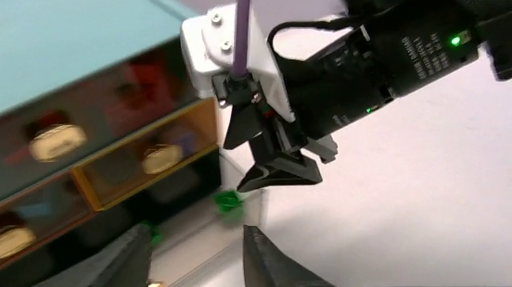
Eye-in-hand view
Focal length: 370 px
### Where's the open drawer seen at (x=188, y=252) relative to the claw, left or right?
left

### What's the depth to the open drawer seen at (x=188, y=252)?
446 mm

